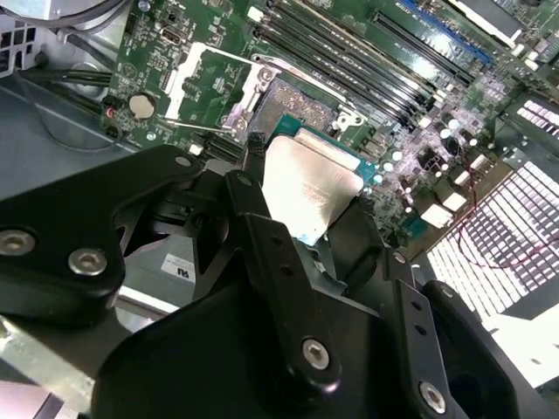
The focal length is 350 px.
### Is pixel (x=223, y=85) or pixel (x=461, y=365) the nearer one?
(A) pixel (x=461, y=365)
(B) pixel (x=223, y=85)
A

### Pixel (x=289, y=45) further away than pixel (x=237, y=293)?
(A) No
(B) Yes
B

### Verify: pixel (x=545, y=102) has smaller depth from the camera than pixel (x=93, y=250).
(A) No
(B) Yes
A

